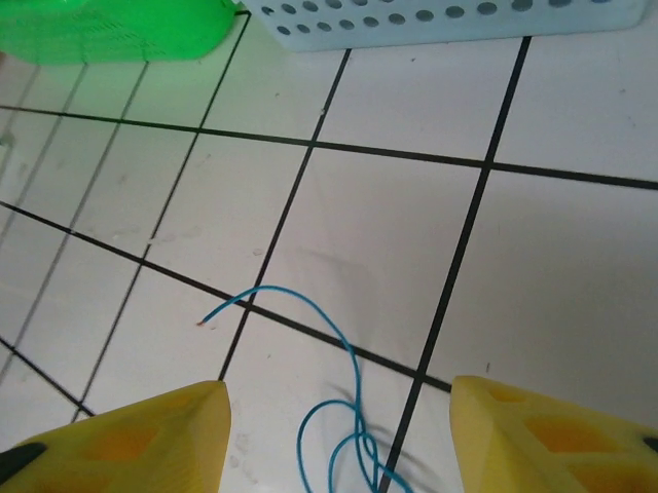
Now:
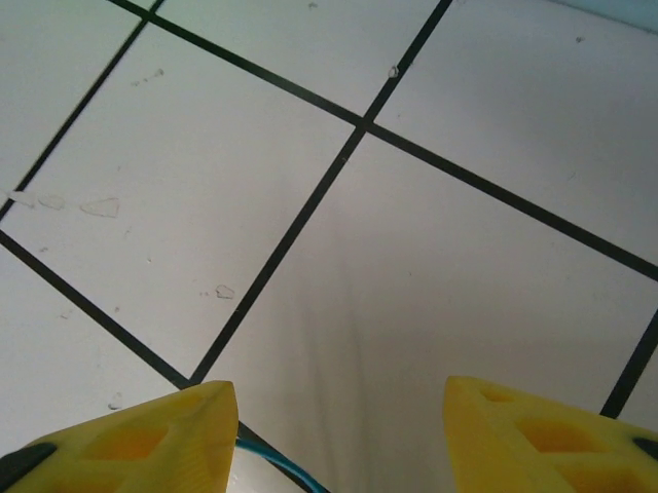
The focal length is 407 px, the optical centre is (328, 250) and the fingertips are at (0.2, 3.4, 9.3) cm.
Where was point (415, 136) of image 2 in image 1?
[341, 139]
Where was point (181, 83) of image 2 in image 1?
[220, 157]
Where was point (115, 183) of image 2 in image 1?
[197, 218]
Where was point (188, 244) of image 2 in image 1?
[236, 235]
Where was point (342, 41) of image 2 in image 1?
[294, 107]
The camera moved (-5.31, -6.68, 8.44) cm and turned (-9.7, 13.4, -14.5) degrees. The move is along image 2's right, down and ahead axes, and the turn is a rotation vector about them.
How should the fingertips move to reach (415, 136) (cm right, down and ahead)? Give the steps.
Match in image 1: (341, 139)
Lens distortion: small
Corrected for the turn = (341, 139) rotated by (9.7, -13.4, 14.5) degrees = (282, 54)
Shift in x = 282 - 415 = -133 px
Pixels from centre = 282 - 328 = -46 px
Depth = (focal length * move right - pixels from centre * move ahead) / shift = (407 * (-5.31) - (-46) * 8.44) / (-133) = (-2161.17 - (-388.24)) / (-133) = -1772.93 / (-133) = 13.3 cm
Right of the camera = (x - centre x) * depth / focal length = (415 - 328) * 13.3 / 407 = 2.8 cm
Down from the camera = (y - centre y) * depth / focal length = (136 - 250) * 13.3 / 407 = -3.7 cm
Offset = (right, down, depth) - fingertips = (2.8, -3.7, 13.3) - (0.2, 3.4, 9.3) = (2.6, -7.1, 4.0) cm
Between the fingers? no
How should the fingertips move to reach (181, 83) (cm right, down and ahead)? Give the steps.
Match in image 1: (220, 157)
Lens distortion: small
Corrected for the turn = (220, 157) rotated by (9.7, -13.4, 14.5) degrees = (141, 27)
Shift in y = 27 - 83 = -56 px
Pixels from centre = 27 - 250 = -223 px
Depth = (focal length * move down - pixels from centre * move ahead) / shift = (407 * (-6.68) - (-223) * 8.44) / (-56) = (-2718.76 - (-1882.12)) / (-56) = -836.64 / (-56) = 14.9 cm
Right of the camera = (x - centre x) * depth / focal length = (181 - 328) * 14.9 / 407 = -5.4 cm
Down from the camera = (y - centre y) * depth / focal length = (83 - 250) * 14.9 / 407 = -6.1 cm
Offset = (right, down, depth) - fingertips = (-5.4, -6.1, 14.9) - (0.2, 3.4, 9.3) = (-5.6, -9.5, 5.6) cm
Between the fingers? no
